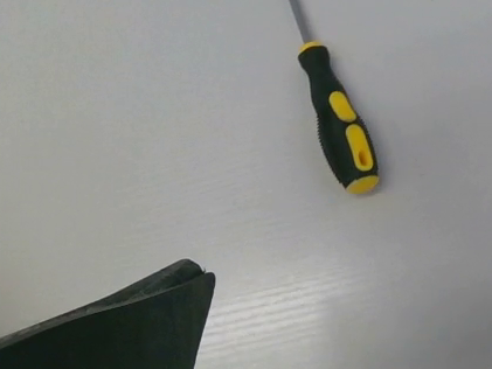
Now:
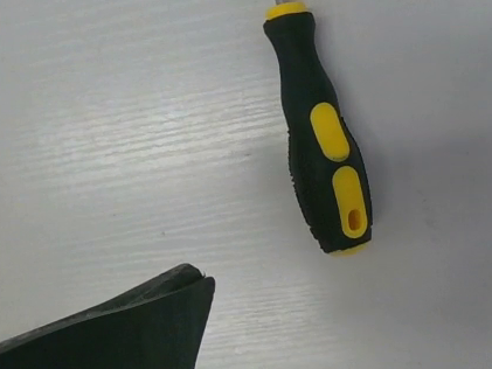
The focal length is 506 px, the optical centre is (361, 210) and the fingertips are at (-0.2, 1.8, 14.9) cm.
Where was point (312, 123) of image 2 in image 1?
[330, 103]
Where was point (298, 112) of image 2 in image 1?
[321, 98]
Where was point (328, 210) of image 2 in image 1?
[344, 154]
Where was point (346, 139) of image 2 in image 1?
[353, 111]
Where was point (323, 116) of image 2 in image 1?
[336, 98]
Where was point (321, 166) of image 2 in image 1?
[337, 126]
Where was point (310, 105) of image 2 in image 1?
[328, 94]
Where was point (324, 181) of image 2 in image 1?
[340, 135]
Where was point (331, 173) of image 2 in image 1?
[344, 129]
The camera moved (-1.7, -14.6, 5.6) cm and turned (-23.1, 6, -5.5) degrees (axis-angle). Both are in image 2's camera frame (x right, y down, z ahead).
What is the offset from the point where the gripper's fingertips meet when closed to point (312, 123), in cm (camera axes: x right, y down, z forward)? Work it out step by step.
Same point in image 1: (330, 103)
Lens distortion: small
Without the rotation = (330, 103) rotated by (23.1, -6, 5.5) degrees = (288, -154)
Parallax in y = -154 − 123 = -277 px
Pixels from centre = -154 − 210 = -364 px
Depth = (focal length × move down − pixels from centre × move ahead) ÷ parallax = (506 × (-14.6) − (-364) × 5.6) ÷ (-277) = (-7387.6 − (-2038.4)) ÷ (-277) = -5349.2 ÷ (-277) = 19.3 cm
Right of the camera = (x − centre x) × depth ÷ focal length = (312 − 361) × 19.3 ÷ 506 = -1.9 cm
Down from the camera = (y − centre y) × depth ÷ focal length = (123 − 210) × 19.3 ÷ 506 = -3.3 cm
Offset = (right, down, depth) − fingertips = (-1.9, -3.3, 19.3) − (-0.2, 1.8, 14.9) = (-1.7, -5.1, 4.4) cm
Would the fingertips close on that exact spot? no
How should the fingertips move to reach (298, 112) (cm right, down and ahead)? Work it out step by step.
Same point in image 1: (321, 98)
Lens distortion: small
Without the rotation = (321, 98) rotated by (23.1, -6, 5.5) degrees = (277, -163)
Parallax in y = -163 − 112 = -275 px
Pixels from centre = -163 − 210 = -373 px
Depth = (focal length × move down − pixels from centre × move ahead) ÷ parallax = (506 × (-14.6) − (-373) × 5.6) ÷ (-275) = (-7387.6 − (-2088.8)) ÷ (-275) = -5298.8 ÷ (-275) = 19.3 cm
Right of the camera = (x − centre x) × depth ÷ focal length = (298 − 361) × 19.3 ÷ 506 = -2.4 cm
Down from the camera = (y − centre y) × depth ÷ focal length = (112 − 210) × 19.3 ÷ 506 = -3.7 cm
Offset = (right, down, depth) − fingertips = (-2.4, -3.7, 19.3) − (-0.2, 1.8, 14.9) = (-2.2, -5.5, 4.4) cm
Would the fingertips close on that exact spot? no
